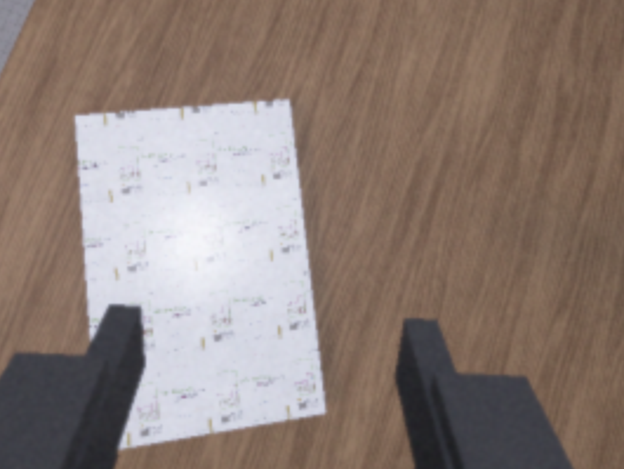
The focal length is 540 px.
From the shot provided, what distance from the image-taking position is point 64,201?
407mm

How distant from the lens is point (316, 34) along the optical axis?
17.65 inches

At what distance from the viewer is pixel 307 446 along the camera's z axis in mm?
452

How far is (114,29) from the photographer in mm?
412

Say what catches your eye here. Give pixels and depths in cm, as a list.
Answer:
- book [203, 262]: 40.7 cm
